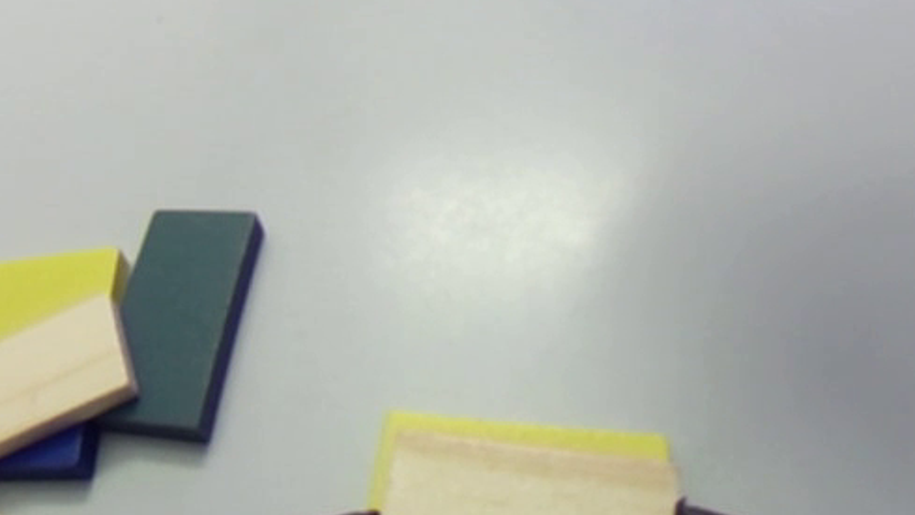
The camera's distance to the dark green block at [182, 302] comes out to 13.6 cm.
